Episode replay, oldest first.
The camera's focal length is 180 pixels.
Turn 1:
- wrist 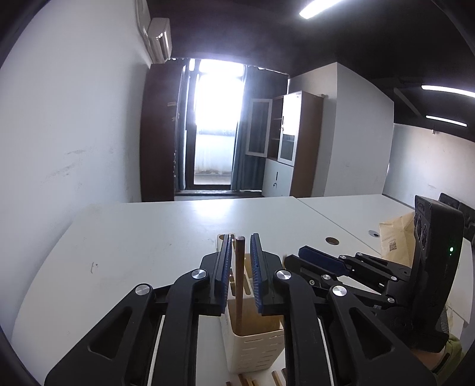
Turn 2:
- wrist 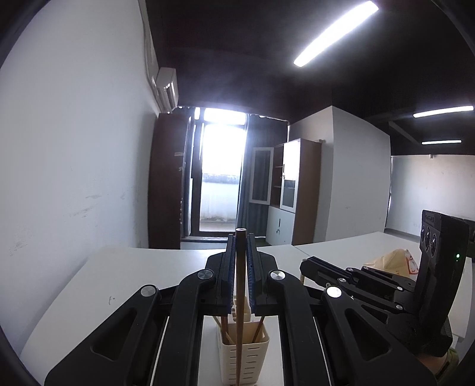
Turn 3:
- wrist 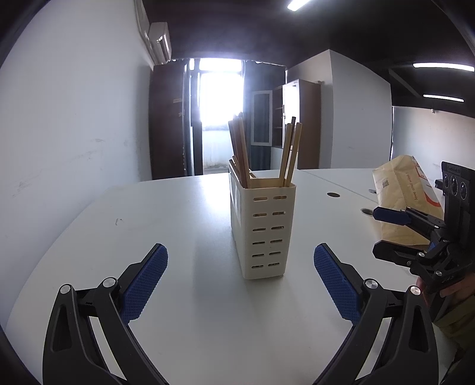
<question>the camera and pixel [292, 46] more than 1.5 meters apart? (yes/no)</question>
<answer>yes</answer>
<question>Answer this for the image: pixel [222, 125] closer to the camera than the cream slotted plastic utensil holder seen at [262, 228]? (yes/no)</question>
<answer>no</answer>
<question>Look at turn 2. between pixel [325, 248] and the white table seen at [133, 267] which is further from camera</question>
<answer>pixel [325, 248]</answer>
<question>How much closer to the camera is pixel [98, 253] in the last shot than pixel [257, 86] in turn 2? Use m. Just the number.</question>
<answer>2.13</answer>
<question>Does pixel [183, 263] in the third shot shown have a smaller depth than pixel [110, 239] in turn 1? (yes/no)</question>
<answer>yes</answer>
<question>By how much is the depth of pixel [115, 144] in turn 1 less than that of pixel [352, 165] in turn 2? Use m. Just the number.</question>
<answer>1.11</answer>
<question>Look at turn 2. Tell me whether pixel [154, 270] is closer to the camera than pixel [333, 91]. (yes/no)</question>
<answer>yes</answer>
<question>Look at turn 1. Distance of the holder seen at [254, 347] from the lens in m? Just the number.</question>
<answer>0.15</answer>
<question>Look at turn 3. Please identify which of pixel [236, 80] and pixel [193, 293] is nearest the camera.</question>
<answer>pixel [193, 293]</answer>
